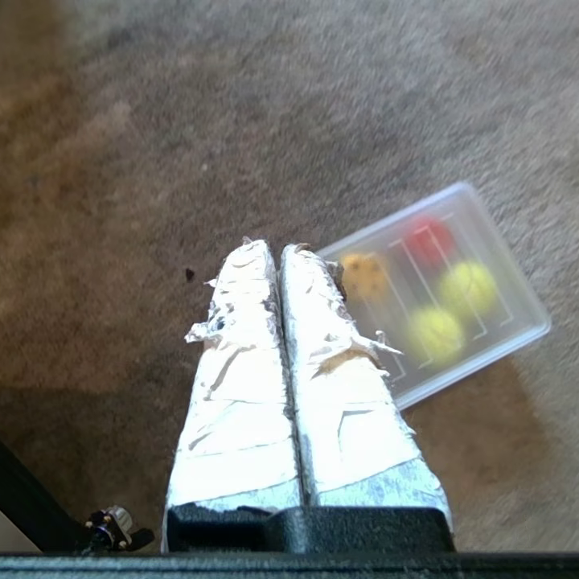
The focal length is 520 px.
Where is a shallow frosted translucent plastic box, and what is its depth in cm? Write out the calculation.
Pixel: (438, 290)
Opposite edges: (396, 212), (477, 369)
Apparent span = √((477 − 396)² + (369 − 212)²) = 177 px
Real span ≈ 18.2 cm
Distance from the camera = focal length × real span ÷ apparent span = 520 × 18.2 ÷ 177 = 53.5 cm
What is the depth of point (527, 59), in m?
0.664
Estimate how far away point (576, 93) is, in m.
0.659
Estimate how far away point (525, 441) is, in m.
0.600
